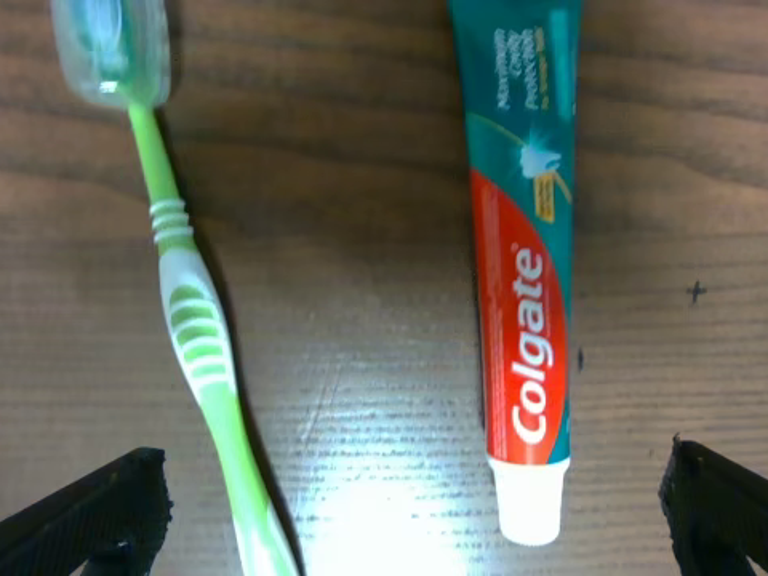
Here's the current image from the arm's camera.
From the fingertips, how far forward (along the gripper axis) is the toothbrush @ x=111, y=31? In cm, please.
About 4.7 centimeters, forward only.

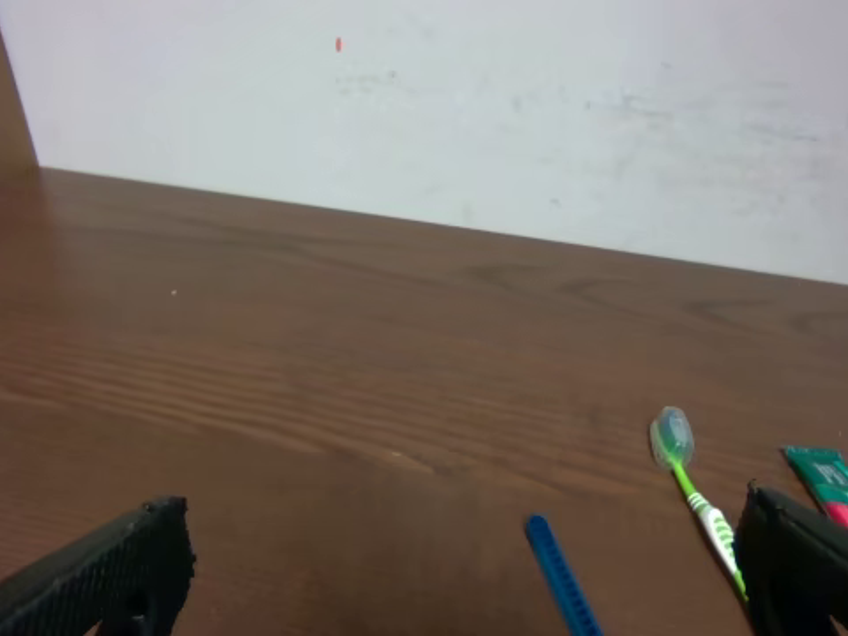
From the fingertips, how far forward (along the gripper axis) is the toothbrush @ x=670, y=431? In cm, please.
About 20.8 centimeters, forward only.

